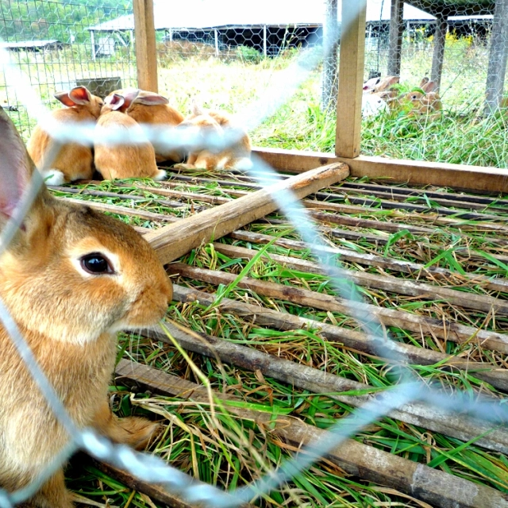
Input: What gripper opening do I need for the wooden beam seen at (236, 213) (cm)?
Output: roughly 7cm
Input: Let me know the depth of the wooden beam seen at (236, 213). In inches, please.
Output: roughly 90in
